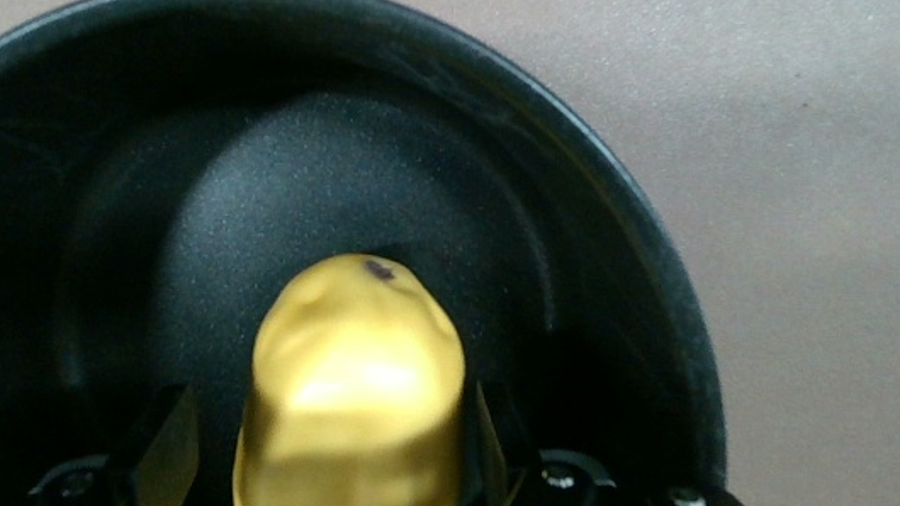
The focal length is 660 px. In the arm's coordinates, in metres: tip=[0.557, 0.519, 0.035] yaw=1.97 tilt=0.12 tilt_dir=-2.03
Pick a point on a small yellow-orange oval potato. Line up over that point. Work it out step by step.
Small yellow-orange oval potato: pixel (347, 415)
Going straight down, the gripper lands at: (335, 408)
Error right in the image ~ 0.005 m
Error up in the image ~ 0.008 m
Image right, in the arm's axes = (cos(yaw), sin(yaw)) = (cos(1.97), sin(1.97)) = (-0.389, 0.921)
Image up, in the arm's axes = (-sin(yaw), cos(yaw)) = (-0.921, -0.389)
Move = error right * image right + error up * image up = 0.005 * (-0.389, 0.921) + 0.008 * (-0.921, -0.389) = (-0.009, 0.001) m
New position = tip + move = (0.557, 0.519) + (-0.009, 0.001) = (0.548, 0.520) m
Length of the move = sqrt((-0.009)**2 + 0.001**2) = 0.009 m
Lined up to begin with (within 0.02 m)? 0.009 < 0.02, so yes
